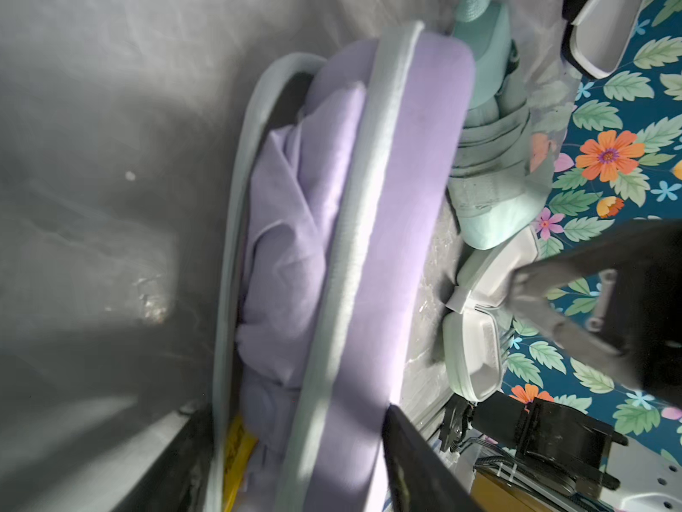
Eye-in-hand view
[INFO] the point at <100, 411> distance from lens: 0.07 m
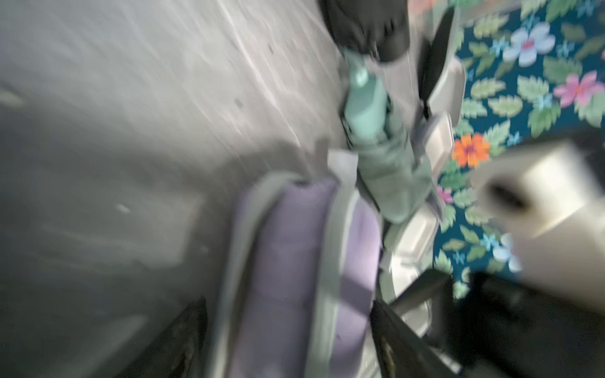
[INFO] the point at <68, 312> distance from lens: 0.07 m
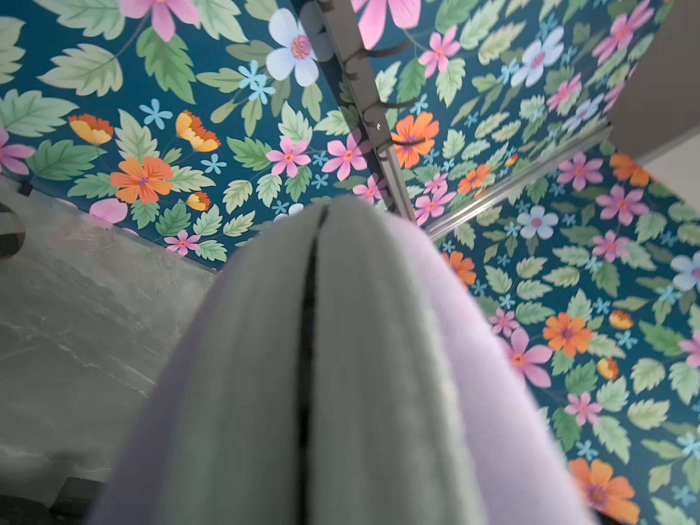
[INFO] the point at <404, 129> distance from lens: 0.51 m
